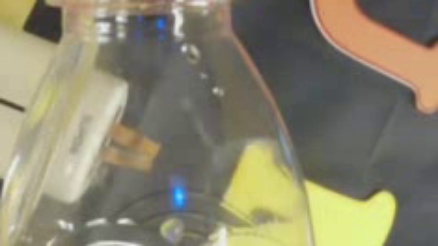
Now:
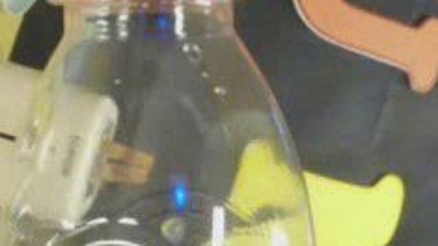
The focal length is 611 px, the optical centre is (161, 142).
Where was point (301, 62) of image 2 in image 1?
[310, 69]
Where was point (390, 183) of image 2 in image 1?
[383, 199]
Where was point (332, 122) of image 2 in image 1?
[333, 132]
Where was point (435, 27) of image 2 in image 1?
out of view
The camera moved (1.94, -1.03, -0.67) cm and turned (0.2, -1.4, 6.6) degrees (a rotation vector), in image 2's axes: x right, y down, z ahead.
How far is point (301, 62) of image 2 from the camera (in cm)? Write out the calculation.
Same point in image 1: (310, 69)
Lens distortion: too large to triangulate
Estimated depth ~ 88.2 cm
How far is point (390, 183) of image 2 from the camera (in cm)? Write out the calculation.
Same point in image 1: (383, 199)
Lens distortion: too large to triangulate
Estimated depth ~ 89.8 cm
